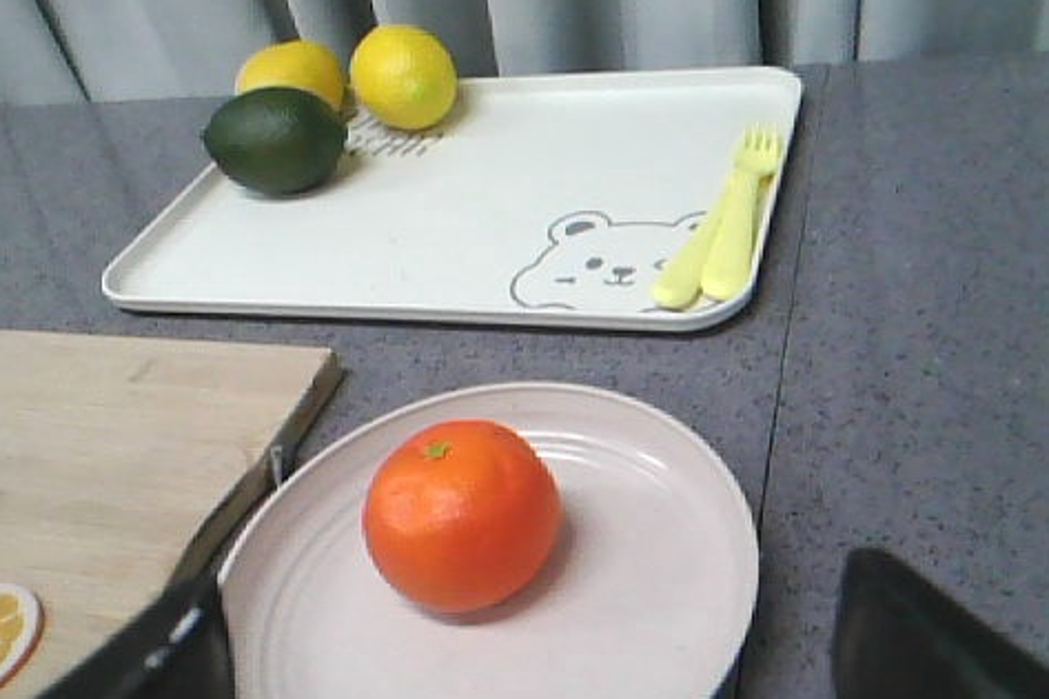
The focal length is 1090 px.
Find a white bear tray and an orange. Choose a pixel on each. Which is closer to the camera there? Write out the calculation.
White bear tray: pixel (542, 205), depth ≈ 62.9 cm
Orange: pixel (464, 498), depth ≈ 37.3 cm
Depths: 37.3 < 62.9
Closer: orange
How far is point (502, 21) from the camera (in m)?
0.765
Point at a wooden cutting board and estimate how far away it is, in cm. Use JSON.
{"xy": [54, 464], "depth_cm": 49.7}
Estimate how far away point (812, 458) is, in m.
0.435
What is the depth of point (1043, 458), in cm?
41.3
